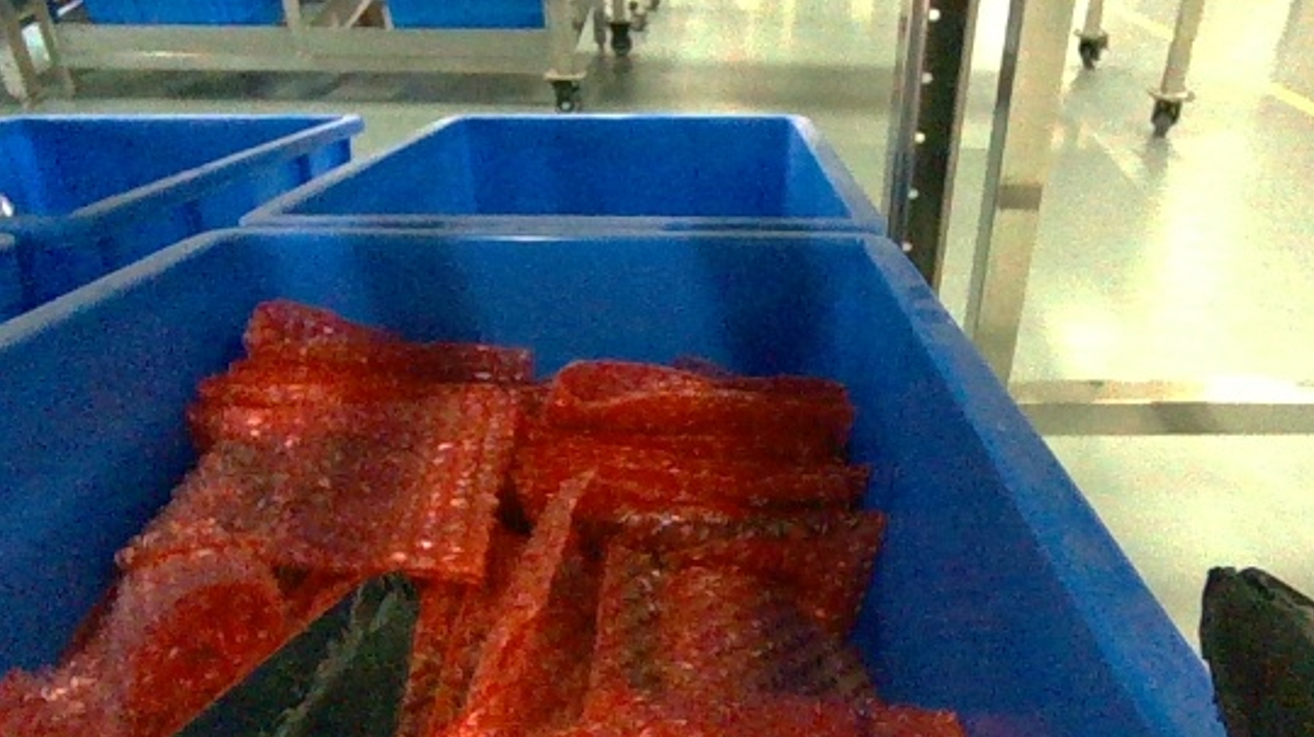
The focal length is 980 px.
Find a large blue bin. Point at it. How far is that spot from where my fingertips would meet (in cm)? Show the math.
Where the fingertips would meet: pixel (800, 615), depth ~ 10.1 cm
Large blue bin: pixel (495, 176), depth ~ 95.9 cm
Forward = object depth - fingertip depth = 95.9 - 10.1 = 85.8 cm
Right of the fingertips ~ -22.2 cm
Down from the fingertips ~ -23.6 cm
Distance = sqrt(forward**2 + right**2 + down**2) = sqrt(85.8**2 + (-22.2)**2 + (-23.6)**2) = 91.7 cm
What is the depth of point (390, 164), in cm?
73.5
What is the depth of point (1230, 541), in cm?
99.5
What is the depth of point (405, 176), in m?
0.762
